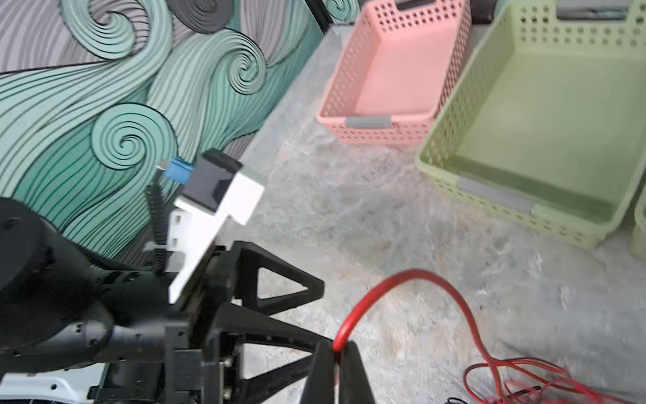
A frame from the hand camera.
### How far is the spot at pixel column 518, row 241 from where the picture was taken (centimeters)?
37.6 centimeters

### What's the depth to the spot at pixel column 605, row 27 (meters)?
0.383 meters

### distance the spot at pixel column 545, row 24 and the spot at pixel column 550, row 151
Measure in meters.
0.184 meters

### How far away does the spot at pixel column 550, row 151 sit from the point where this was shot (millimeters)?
395 millimeters

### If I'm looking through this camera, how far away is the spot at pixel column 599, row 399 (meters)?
0.289 meters

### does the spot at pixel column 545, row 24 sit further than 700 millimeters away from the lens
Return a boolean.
false

